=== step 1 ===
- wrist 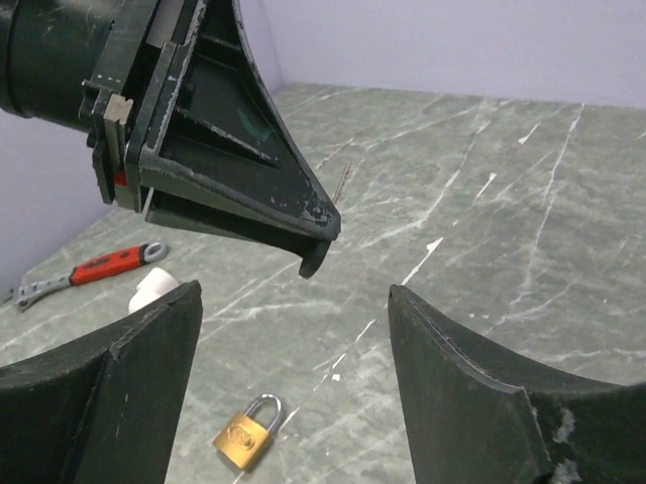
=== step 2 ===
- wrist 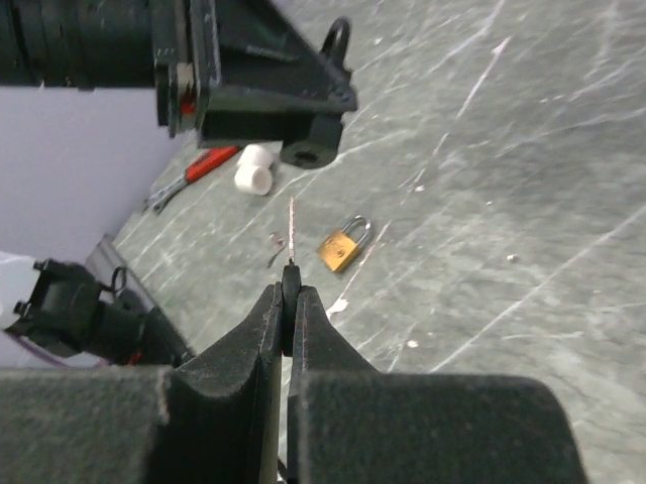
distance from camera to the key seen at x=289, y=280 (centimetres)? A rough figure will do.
14 centimetres.

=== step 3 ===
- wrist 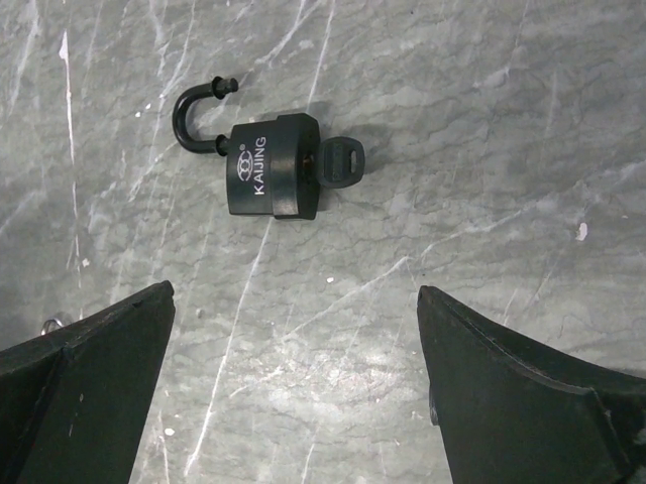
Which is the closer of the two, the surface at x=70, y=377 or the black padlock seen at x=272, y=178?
The surface at x=70, y=377.

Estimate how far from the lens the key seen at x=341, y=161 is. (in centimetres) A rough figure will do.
22 centimetres.

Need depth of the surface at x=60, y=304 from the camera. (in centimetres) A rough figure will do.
35 centimetres.

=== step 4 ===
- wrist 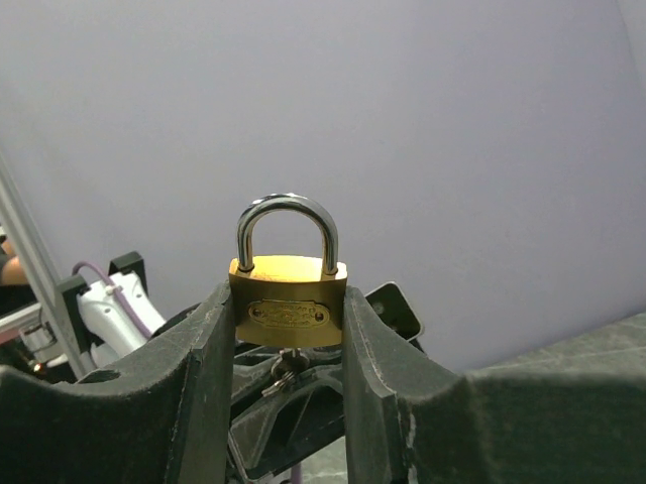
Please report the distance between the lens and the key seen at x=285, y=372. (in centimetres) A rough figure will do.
17 centimetres.

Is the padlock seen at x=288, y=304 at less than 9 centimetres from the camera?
No.

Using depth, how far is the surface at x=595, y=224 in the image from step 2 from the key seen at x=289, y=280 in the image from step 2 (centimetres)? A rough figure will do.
24 centimetres.

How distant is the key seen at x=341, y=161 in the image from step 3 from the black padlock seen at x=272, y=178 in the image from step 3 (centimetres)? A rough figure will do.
4 centimetres.

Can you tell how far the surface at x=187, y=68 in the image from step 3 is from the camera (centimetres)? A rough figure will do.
28 centimetres.

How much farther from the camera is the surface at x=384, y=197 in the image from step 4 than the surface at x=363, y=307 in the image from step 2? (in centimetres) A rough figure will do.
35 centimetres.

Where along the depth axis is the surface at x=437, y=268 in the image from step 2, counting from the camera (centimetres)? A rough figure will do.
35 centimetres.

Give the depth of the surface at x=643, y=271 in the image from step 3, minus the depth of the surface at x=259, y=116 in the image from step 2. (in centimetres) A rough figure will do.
-7 centimetres.

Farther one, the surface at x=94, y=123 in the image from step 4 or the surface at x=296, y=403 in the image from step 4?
The surface at x=94, y=123 in the image from step 4.

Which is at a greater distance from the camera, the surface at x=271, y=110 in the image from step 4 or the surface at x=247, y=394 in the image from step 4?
The surface at x=271, y=110 in the image from step 4.

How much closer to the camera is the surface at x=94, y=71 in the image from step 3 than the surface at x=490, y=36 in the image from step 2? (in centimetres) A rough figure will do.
12 centimetres.

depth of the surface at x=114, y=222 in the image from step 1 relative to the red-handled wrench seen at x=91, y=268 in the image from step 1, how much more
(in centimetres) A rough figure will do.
11 centimetres.

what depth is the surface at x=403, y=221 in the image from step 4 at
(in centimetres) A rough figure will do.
73 centimetres.

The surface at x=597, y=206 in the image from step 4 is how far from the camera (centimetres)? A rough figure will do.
74 centimetres.

